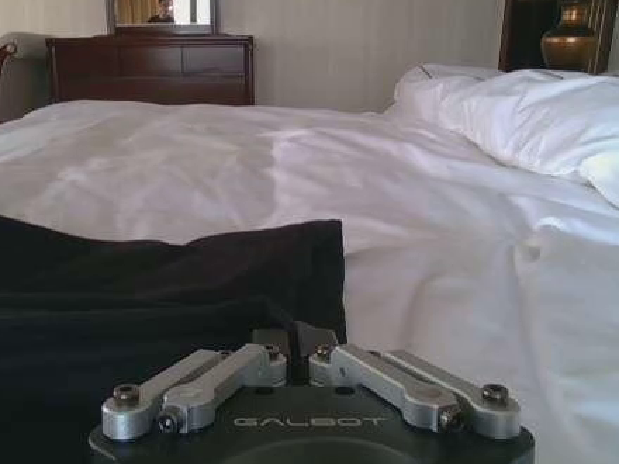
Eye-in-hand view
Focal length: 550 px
Tell me whether the point at (94, 56) is closer to the camera than the point at (502, 336). Yes or no?
No.

Compute the depth of the point at (332, 312) in camera coordinates.
~336 millimeters.

Guess how far the point at (154, 55) is from the lens.
~3004 millimeters.

which one is more distant the point at (64, 246) or the point at (258, 127)
The point at (258, 127).

Can you estimate how far the point at (258, 127) is from the point at (64, 246)?
~764 millimeters.

What is the distance between the point at (502, 336) and the point at (94, 56), measured point to point?
~3139 millimeters.

From where this photo was taken, how far away is the point at (381, 14)?
~3467 millimeters.

what's the real distance the point at (332, 312) to the point at (381, 14)
~3466 millimeters.

